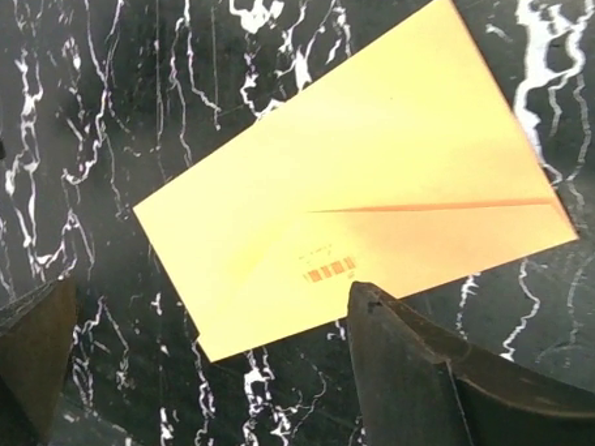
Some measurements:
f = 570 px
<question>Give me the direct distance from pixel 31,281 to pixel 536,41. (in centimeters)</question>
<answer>Approximately 39.3 cm.</answer>
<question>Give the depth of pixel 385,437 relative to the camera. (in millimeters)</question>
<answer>Approximately 113 mm.</answer>
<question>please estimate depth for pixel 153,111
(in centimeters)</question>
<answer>Approximately 32.4 cm.</answer>
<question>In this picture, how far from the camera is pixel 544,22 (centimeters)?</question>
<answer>Approximately 22.0 cm.</answer>
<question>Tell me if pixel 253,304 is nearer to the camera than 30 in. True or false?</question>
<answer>True.</answer>
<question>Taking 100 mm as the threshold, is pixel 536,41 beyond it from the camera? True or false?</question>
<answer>True.</answer>
